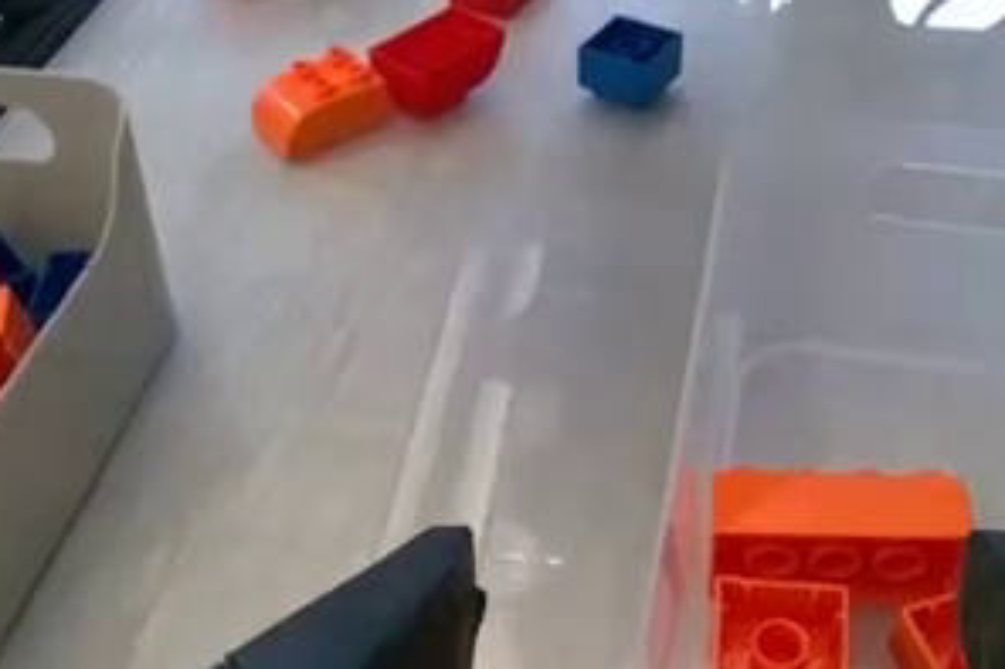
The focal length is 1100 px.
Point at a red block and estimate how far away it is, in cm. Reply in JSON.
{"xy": [436, 59], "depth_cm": 44.3}
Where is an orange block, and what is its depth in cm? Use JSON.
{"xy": [324, 103], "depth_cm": 42.7}
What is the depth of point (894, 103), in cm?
45.4
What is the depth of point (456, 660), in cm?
9.6
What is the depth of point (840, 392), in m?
0.346
